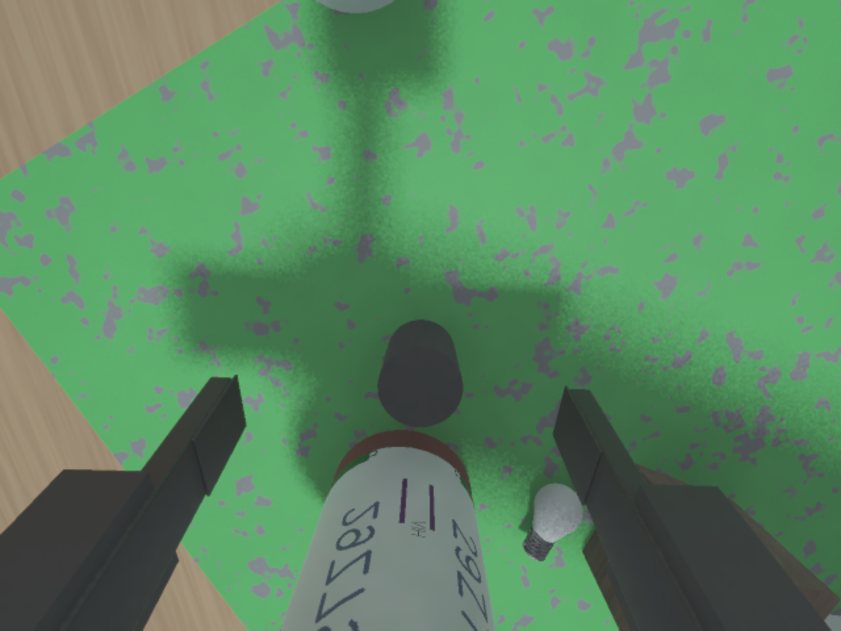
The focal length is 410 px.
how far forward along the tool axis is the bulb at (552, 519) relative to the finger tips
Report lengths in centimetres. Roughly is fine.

2 centimetres

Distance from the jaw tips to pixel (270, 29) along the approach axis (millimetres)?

87 millimetres

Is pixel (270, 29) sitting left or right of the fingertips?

left

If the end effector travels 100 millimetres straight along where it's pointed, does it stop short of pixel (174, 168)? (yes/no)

no

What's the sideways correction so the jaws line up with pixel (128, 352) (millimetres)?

left 125 millimetres

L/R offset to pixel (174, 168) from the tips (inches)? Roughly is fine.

left 4 inches

